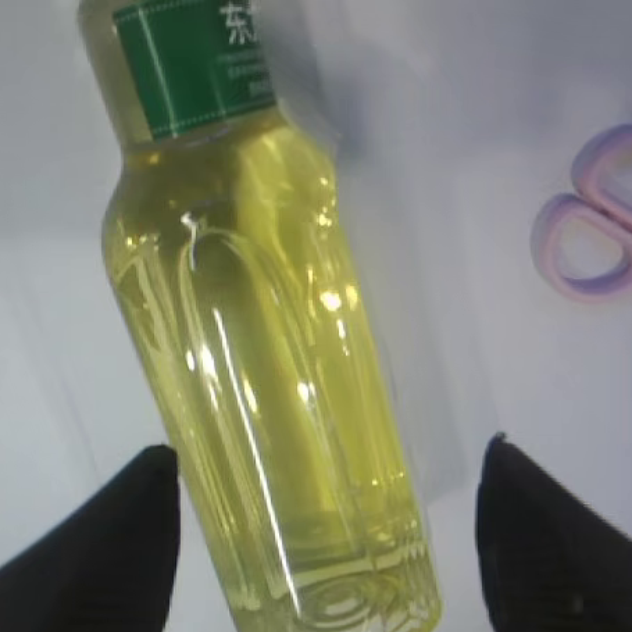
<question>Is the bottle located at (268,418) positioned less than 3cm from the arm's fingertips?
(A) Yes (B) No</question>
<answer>B</answer>
